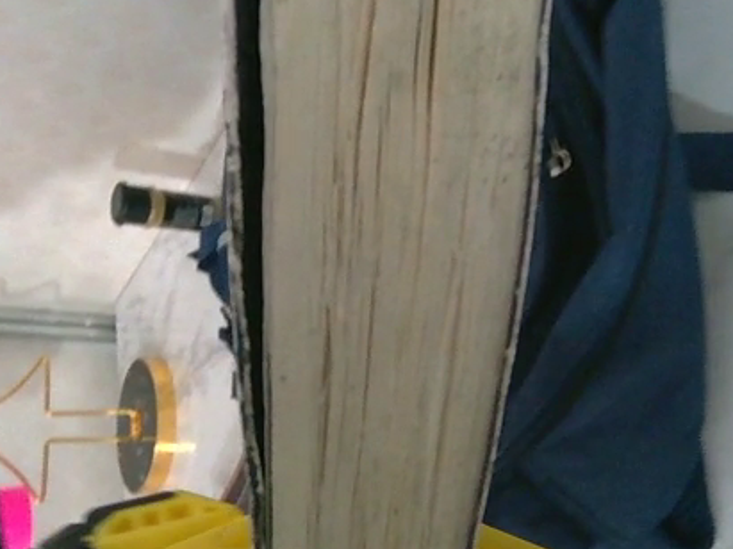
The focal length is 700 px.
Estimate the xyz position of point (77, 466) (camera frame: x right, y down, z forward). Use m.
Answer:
(-0.389, 0.258, 0.937)

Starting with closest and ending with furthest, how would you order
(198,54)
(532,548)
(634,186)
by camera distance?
(532,548) → (634,186) → (198,54)

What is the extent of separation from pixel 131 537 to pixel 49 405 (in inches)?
29.74

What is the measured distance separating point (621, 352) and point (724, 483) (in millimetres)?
79

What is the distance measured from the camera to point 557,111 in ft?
0.919

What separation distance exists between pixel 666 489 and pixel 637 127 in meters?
0.131

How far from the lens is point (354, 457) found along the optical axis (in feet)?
0.177

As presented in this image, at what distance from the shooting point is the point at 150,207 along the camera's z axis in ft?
2.123

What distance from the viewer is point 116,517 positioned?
297 millimetres

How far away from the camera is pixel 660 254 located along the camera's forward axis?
0.783 ft

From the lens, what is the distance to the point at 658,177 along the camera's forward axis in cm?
24.0

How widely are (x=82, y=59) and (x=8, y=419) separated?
54.6cm

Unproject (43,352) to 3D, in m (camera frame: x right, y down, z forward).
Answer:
(-0.458, 0.110, 0.988)

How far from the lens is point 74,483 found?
0.925 meters

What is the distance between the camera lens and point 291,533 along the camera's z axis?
0.054 meters

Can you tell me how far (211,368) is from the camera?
2.266 feet

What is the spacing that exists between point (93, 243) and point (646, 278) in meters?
0.758

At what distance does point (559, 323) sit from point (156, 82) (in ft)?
1.696

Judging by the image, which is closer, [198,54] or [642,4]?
[642,4]

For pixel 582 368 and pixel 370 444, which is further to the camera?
pixel 582 368

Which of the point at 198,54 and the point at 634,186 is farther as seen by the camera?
the point at 198,54

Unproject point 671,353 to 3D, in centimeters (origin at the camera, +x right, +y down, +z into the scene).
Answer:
(10.6, 2.8, 24.5)

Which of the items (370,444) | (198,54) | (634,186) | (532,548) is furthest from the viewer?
(198,54)
